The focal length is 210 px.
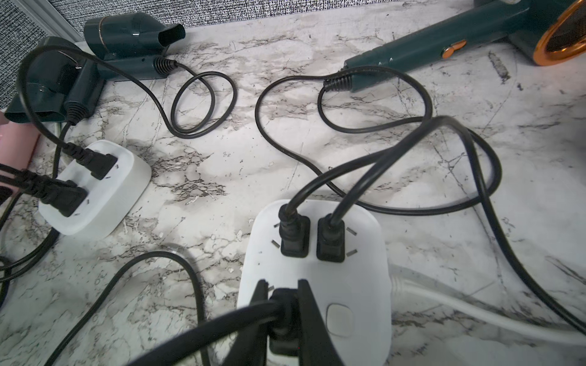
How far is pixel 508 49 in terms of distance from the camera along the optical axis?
0.23 metres

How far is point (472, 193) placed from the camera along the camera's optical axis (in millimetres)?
168

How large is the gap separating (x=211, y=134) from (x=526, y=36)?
35.1 cm

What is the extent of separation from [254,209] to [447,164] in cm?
18.1

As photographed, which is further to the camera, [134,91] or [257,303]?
[134,91]

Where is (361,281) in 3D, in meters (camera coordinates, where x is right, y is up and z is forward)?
(0.049, -0.062, 0.130)

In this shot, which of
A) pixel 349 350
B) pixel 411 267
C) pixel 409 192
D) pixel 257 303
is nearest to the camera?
pixel 257 303

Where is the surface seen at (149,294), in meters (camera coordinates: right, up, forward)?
(-0.125, -0.100, 0.187)

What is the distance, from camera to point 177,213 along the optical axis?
22.0cm

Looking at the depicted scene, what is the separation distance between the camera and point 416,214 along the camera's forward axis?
167 mm

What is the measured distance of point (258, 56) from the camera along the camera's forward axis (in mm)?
322

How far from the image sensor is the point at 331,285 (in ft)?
0.44

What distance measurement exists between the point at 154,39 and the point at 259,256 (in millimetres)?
368

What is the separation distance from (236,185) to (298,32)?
260 mm

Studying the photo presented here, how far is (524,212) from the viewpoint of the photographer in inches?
6.07

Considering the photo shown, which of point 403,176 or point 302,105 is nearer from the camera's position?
point 403,176

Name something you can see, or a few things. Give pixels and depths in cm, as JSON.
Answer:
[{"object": "black plug", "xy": [284, 306], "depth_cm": 7.9}]

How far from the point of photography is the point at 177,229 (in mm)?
212
